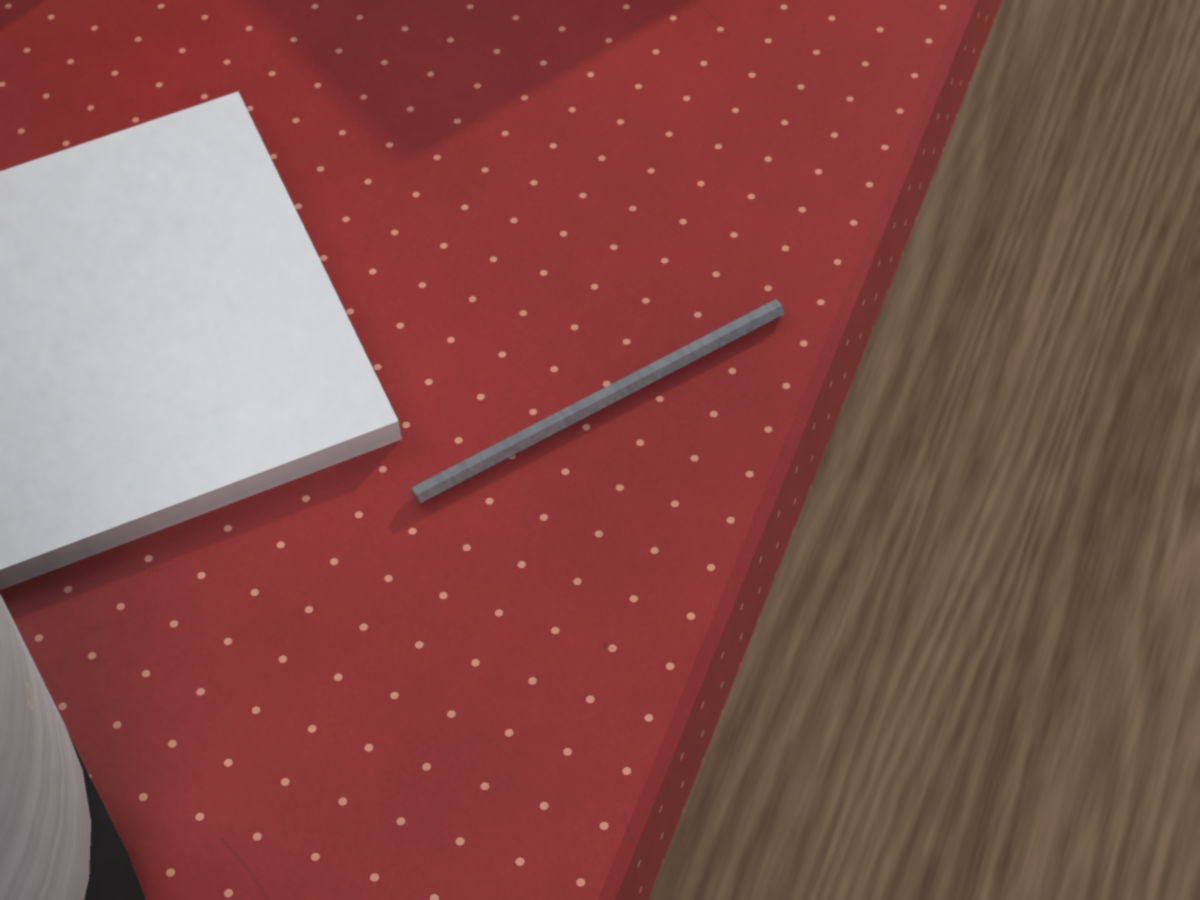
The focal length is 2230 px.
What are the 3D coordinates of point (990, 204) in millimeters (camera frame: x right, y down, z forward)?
(239, -150, 1364)

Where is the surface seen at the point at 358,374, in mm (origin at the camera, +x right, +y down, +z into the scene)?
(-40, -13, 371)

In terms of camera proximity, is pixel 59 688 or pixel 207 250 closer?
pixel 59 688

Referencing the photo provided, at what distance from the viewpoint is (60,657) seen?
1.141 ft

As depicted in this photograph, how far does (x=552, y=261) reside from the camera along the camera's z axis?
390 mm

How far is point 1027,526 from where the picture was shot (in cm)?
122.8

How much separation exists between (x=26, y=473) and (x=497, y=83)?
0.383 feet

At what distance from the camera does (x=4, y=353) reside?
0.377 metres

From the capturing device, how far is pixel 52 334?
0.379 m

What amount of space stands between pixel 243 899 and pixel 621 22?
0.187 meters

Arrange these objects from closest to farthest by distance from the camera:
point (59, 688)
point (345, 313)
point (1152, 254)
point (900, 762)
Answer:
point (59, 688), point (345, 313), point (900, 762), point (1152, 254)

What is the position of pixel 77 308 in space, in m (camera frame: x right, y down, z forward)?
(-0.090, -0.024, 0.382)

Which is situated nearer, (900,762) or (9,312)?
(9,312)

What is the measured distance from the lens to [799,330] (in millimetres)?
379

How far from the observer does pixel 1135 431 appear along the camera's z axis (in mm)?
1262

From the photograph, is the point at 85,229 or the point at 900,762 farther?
the point at 900,762

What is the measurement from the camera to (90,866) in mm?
284

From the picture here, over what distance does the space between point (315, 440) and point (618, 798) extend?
8.0cm

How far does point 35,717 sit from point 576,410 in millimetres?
128

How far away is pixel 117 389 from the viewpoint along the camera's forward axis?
37.1cm

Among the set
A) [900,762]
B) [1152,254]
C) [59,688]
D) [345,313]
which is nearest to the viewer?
[59,688]

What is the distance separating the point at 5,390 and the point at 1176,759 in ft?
2.894

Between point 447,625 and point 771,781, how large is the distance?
816 millimetres
